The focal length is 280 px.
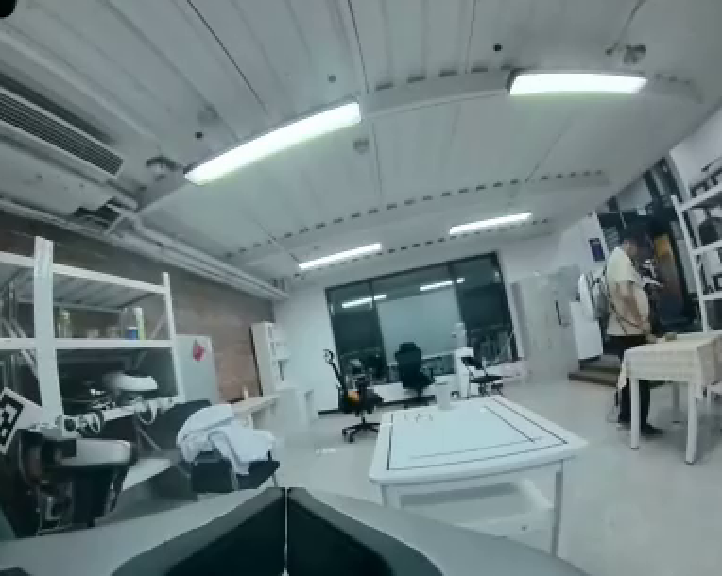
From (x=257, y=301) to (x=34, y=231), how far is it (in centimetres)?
400.6

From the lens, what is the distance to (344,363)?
5500 millimetres

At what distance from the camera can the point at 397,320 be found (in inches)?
227.00

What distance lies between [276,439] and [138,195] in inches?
131.96

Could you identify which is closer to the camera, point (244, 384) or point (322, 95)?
point (322, 95)

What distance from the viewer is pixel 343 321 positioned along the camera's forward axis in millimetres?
5680

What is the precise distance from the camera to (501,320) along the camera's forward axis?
564.5 centimetres

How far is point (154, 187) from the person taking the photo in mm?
2153

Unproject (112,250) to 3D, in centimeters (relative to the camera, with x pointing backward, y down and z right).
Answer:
(-213.6, -48.1, -231.3)

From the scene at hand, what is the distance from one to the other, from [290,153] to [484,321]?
475.8 cm

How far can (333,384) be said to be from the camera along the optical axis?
5.314 meters

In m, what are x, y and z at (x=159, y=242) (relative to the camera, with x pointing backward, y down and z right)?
(-2.448, -0.538, -1.959)

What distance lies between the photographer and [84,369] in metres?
1.442

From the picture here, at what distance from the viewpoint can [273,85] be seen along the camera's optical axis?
5.843 ft

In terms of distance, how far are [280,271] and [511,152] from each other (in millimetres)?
3838

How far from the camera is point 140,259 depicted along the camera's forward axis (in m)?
2.496

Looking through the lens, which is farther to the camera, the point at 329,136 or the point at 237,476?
the point at 329,136

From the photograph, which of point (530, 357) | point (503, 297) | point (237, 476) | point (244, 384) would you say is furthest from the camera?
point (503, 297)

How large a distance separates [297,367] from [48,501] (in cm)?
554.7

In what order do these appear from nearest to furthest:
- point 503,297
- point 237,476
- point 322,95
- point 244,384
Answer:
1. point 237,476
2. point 322,95
3. point 244,384
4. point 503,297

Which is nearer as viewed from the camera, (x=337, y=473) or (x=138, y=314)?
(x=138, y=314)

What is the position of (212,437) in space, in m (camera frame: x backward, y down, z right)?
(-1.504, 0.949, -0.935)

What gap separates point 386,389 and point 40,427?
18.391 feet
